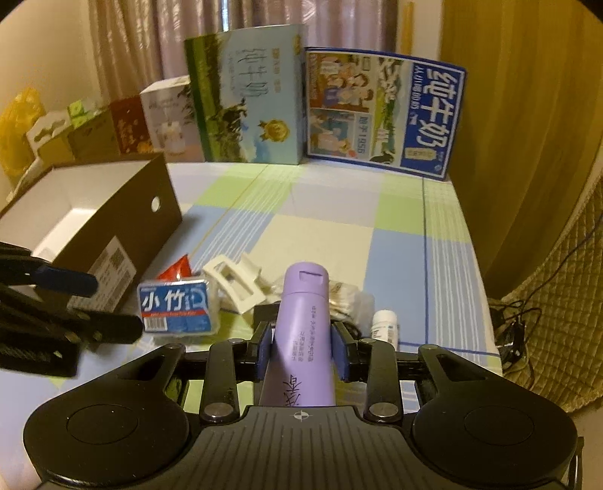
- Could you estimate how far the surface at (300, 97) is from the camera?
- 45.0 cm
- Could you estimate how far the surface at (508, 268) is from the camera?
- 70.9 cm
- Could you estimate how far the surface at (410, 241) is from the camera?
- 36.9 cm
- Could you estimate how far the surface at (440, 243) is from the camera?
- 36.5 cm
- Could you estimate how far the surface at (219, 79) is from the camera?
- 41.7 cm
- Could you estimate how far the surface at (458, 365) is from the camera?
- 7.4 cm
